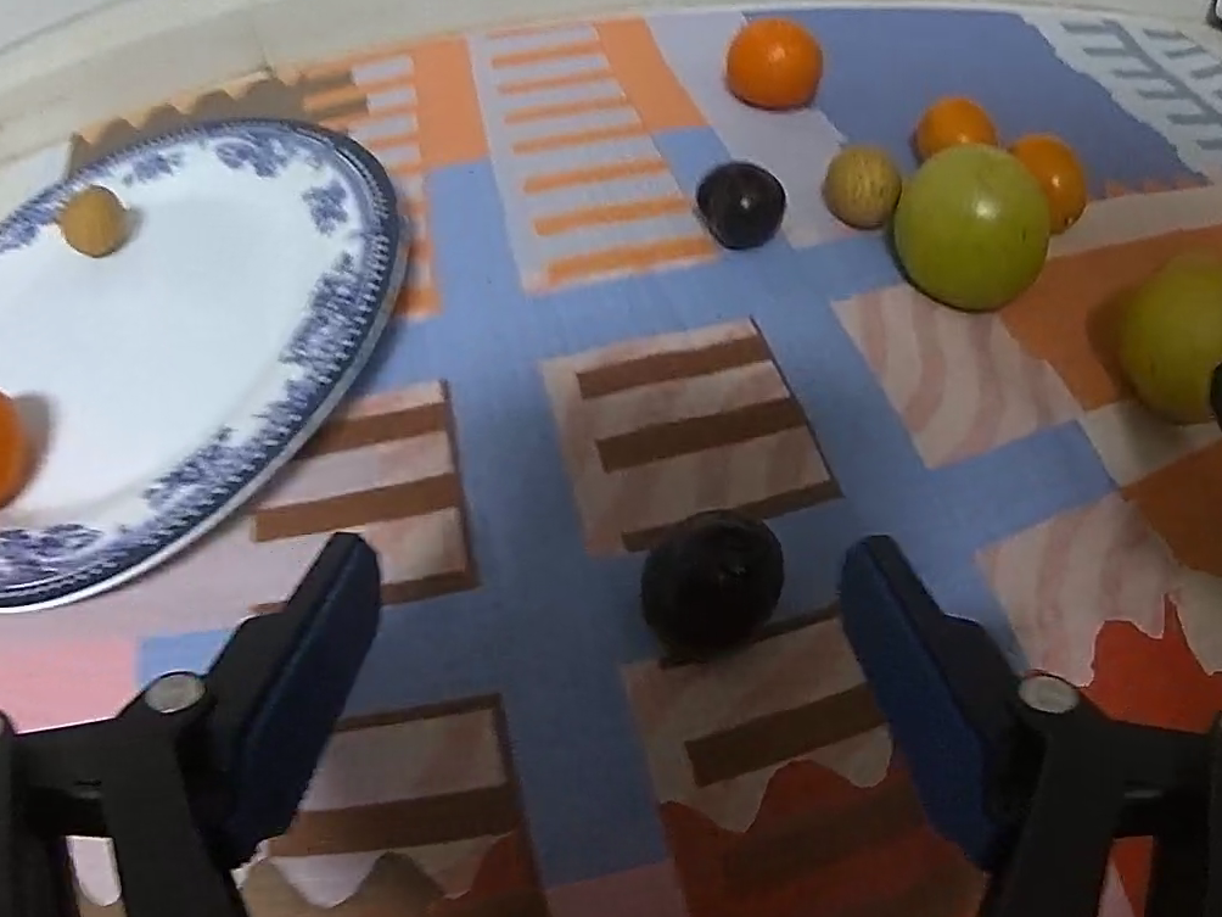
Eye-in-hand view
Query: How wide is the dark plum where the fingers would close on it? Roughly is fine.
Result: 0.03 meters
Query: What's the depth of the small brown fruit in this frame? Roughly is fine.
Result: 0.23 meters
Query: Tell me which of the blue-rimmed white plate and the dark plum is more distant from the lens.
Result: the blue-rimmed white plate
